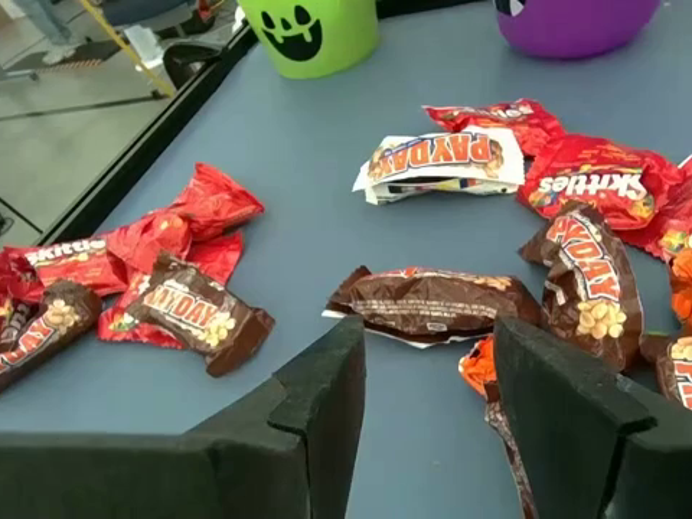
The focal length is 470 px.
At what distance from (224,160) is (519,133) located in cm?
23.3

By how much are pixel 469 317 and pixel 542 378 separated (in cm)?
11.8

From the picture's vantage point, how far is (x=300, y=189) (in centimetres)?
33.0

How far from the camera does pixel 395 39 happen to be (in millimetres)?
458

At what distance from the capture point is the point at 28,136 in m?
3.22

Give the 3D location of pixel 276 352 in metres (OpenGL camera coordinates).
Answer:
(-0.035, -0.047, -0.239)

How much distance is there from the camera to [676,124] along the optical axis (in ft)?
0.85

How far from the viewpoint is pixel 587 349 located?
16.8 cm

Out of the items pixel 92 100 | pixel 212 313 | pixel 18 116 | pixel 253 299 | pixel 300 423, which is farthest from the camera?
pixel 18 116

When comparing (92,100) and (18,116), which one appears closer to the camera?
(92,100)

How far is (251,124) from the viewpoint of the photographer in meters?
0.42

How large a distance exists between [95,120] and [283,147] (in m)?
3.18

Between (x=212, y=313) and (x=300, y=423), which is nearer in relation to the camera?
(x=300, y=423)

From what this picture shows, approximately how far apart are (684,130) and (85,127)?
133.53 inches

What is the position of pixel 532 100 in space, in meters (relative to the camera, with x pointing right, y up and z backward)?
(0.132, 0.112, -0.319)

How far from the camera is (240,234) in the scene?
307 mm

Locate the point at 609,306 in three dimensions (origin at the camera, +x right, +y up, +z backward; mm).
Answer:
(98, -18, -166)

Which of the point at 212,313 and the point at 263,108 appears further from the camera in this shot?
the point at 263,108

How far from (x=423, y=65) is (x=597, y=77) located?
0.15 meters

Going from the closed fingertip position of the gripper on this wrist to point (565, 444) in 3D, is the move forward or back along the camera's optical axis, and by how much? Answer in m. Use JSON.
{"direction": "back", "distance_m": 0.039}

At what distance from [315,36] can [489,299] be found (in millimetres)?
323

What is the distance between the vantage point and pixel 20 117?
3.52 m

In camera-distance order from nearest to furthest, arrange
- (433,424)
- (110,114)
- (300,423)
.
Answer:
(300,423)
(433,424)
(110,114)

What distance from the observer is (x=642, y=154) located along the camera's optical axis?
0.24 m

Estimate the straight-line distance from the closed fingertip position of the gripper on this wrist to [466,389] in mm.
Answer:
97

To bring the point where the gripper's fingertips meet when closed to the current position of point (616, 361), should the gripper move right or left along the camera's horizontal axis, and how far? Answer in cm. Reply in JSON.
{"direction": "right", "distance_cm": 8.0}

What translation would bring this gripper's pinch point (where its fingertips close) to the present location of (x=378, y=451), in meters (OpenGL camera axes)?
(-0.006, -0.057, -0.079)
